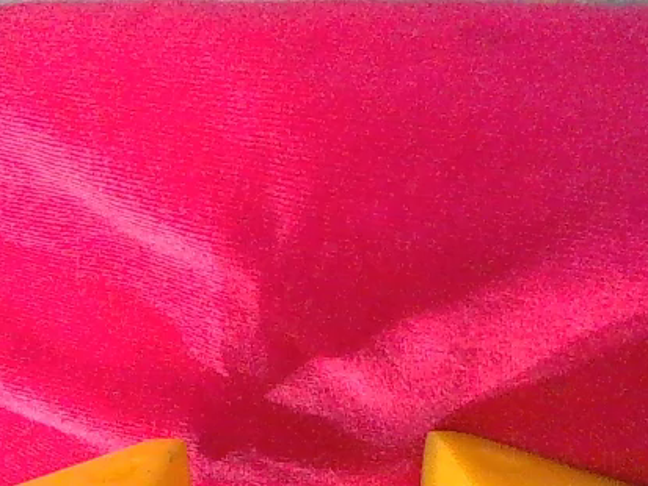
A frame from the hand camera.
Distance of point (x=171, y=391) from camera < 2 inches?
no

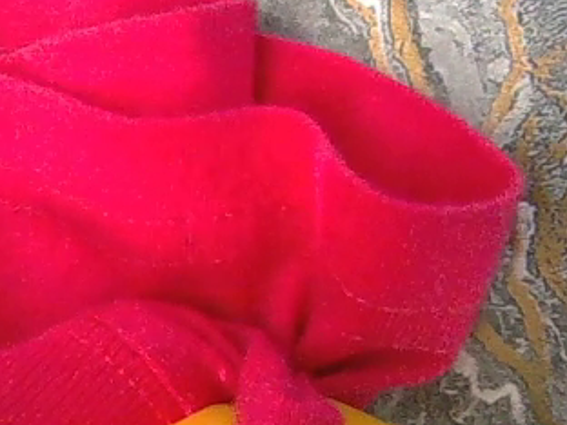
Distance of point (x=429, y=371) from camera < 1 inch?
no

